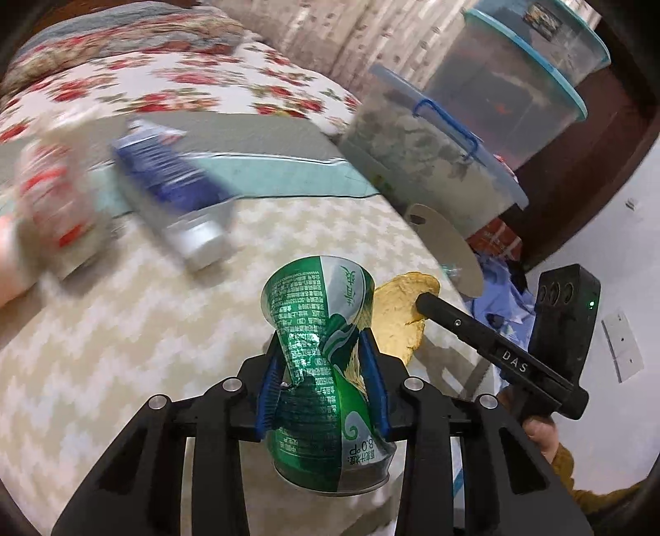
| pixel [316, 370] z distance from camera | 87 mm |
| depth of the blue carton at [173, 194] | 127 mm |
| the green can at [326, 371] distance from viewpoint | 87 mm |
